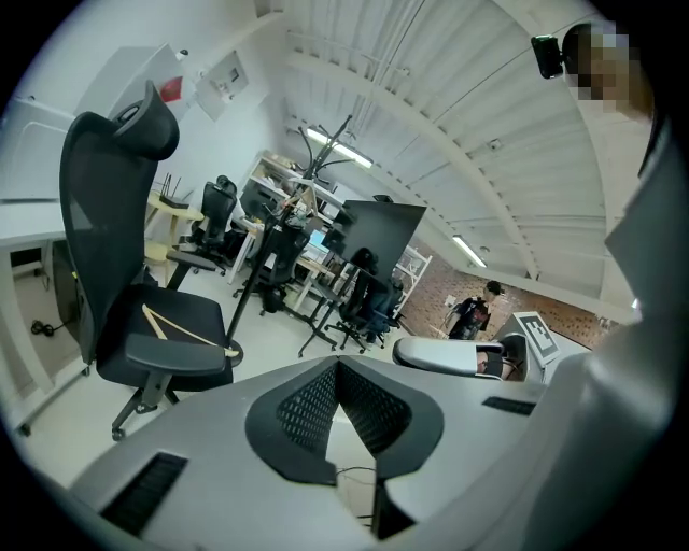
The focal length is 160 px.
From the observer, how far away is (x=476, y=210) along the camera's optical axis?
236.1 cm

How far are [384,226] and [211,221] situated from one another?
1875 millimetres

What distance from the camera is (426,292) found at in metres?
4.946

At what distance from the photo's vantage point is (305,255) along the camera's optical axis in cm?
208.4

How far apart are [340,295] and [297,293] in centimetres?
94.7

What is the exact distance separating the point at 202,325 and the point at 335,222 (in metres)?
1.872

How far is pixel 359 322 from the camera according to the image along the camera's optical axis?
2.064m

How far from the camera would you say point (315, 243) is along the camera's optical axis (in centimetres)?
237.5

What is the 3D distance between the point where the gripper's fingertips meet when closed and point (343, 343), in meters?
2.152

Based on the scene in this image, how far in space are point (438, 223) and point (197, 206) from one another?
178.97 inches

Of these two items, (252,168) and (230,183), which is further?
(252,168)

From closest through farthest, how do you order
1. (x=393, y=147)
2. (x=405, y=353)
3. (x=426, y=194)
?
1. (x=405, y=353)
2. (x=393, y=147)
3. (x=426, y=194)

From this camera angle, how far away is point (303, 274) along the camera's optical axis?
293.6cm

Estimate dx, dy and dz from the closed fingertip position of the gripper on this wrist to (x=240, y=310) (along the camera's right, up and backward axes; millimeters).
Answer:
(-650, -208, -822)

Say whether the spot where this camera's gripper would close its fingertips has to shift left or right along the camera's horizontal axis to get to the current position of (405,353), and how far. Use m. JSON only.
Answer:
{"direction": "right", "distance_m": 0.048}

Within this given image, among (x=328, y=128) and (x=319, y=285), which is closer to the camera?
(x=319, y=285)

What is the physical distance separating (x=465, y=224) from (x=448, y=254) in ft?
4.311

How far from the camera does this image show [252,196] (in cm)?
245.7

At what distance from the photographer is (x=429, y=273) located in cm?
509.9

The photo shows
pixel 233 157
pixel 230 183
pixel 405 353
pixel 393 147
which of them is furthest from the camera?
pixel 393 147

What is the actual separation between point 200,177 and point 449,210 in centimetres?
422.8

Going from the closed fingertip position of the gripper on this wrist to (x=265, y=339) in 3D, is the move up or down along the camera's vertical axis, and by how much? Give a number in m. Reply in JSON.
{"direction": "down", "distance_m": 0.610}

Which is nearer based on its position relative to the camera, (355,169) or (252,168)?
(252,168)

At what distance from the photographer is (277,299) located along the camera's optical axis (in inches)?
71.98

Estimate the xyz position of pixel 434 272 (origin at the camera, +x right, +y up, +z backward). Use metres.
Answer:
(3.110, -0.095, -4.964)

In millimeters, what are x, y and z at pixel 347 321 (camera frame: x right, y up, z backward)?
(86, -690, -2121)

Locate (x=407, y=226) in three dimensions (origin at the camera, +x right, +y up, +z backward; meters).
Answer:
(0.547, 0.357, -1.255)
